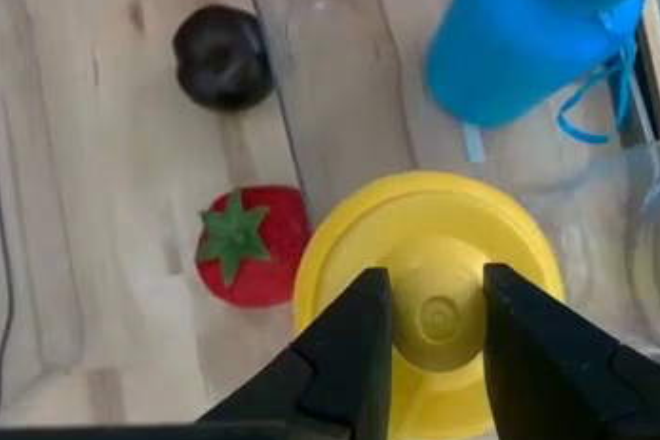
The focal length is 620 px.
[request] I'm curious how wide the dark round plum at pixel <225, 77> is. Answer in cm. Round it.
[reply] 5
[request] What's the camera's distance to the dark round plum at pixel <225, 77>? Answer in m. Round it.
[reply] 0.32
